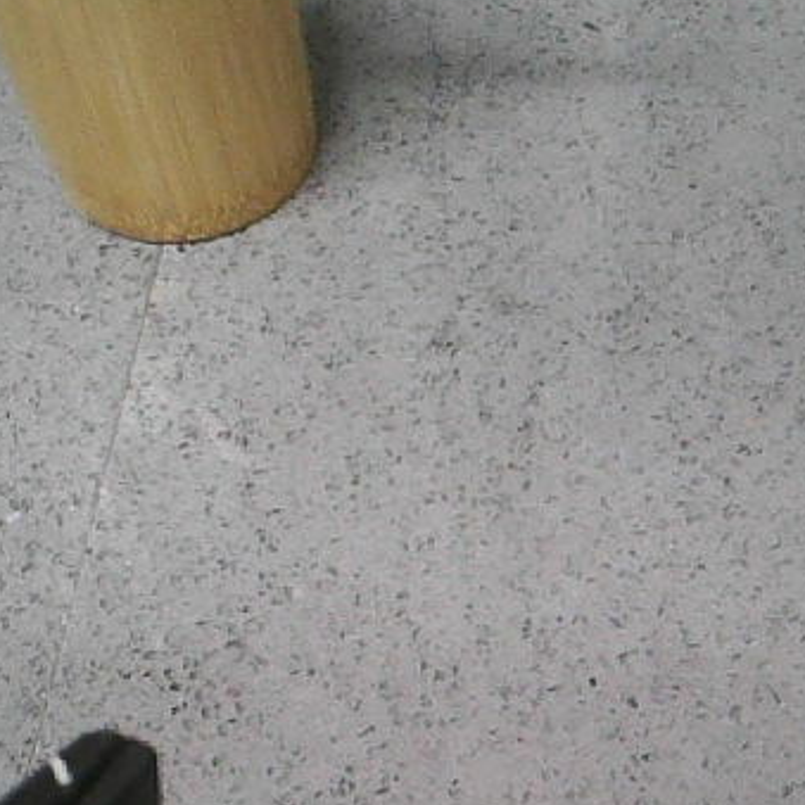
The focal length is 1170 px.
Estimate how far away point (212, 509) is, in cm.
29.9
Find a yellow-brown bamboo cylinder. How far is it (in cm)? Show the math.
Pixel: (155, 55)
Opposite edges: (20, 92), (309, 92)
Size in the image = 309 − 20 = 289 px
Actual size ≈ 7.6 cm
Distance from the camera = focal length × actual size ÷ size in the image = 1170 × 7.6 ÷ 289 = 30.8 cm
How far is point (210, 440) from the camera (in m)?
0.308
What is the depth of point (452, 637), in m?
0.280
